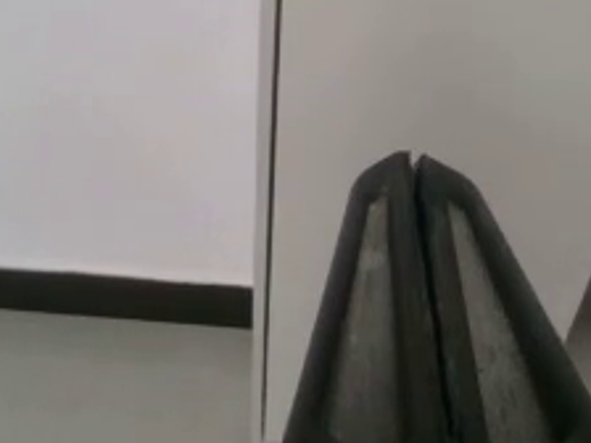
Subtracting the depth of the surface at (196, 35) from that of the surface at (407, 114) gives -0.29 m.
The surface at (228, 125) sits 0.88 m from the camera.
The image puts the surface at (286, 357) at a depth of 0.68 m.
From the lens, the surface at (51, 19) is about 0.82 m away.
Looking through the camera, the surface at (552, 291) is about 0.63 m away.
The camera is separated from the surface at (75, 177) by 0.94 m.
